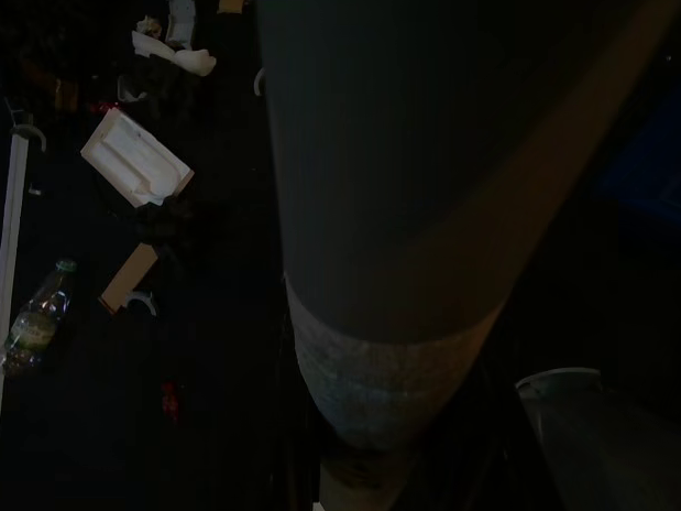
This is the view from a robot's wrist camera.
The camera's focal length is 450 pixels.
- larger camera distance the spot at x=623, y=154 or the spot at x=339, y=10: The spot at x=623, y=154.
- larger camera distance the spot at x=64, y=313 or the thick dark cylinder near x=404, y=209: The spot at x=64, y=313.
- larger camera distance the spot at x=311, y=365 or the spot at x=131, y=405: The spot at x=131, y=405.
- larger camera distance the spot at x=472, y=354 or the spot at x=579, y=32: The spot at x=472, y=354.
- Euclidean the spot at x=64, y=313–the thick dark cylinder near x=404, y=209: 0.772m.
